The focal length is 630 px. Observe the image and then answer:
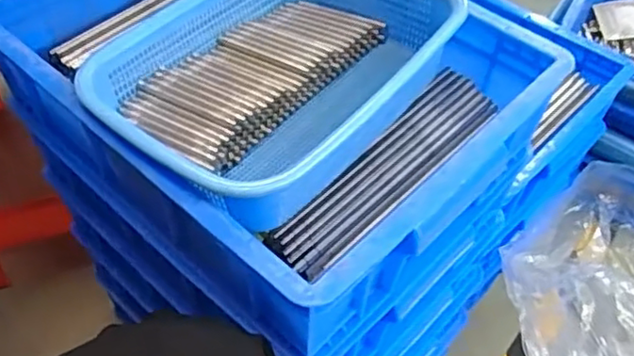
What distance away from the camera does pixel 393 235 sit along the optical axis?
39.0 centimetres

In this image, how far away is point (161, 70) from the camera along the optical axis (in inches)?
20.35

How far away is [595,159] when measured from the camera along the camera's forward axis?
0.929 metres

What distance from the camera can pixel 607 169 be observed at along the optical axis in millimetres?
938

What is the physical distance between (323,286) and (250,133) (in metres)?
0.177

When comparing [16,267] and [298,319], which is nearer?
[298,319]

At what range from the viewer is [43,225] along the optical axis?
0.851m

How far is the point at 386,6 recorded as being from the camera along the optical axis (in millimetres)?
580

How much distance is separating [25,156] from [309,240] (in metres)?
0.863

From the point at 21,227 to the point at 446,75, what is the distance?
0.606 m

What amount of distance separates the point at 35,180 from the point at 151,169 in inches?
33.64

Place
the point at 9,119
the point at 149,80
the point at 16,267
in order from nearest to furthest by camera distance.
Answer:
1. the point at 149,80
2. the point at 16,267
3. the point at 9,119

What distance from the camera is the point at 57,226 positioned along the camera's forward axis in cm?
86.0

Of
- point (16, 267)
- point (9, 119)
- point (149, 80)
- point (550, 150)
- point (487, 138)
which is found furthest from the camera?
point (9, 119)

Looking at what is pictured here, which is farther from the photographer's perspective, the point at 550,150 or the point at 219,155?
the point at 550,150

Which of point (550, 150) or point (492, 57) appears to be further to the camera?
point (550, 150)

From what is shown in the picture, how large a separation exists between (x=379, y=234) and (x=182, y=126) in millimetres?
185

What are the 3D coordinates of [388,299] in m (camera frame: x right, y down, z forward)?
(0.054, 0.093, 0.483)

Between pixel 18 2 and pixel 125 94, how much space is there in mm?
152

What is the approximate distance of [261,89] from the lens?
1.705ft

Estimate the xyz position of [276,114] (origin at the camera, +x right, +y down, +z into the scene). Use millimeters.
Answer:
(-34, -52, 520)

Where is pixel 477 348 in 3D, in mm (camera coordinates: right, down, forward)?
(224, 241, 893)

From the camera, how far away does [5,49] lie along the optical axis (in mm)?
488
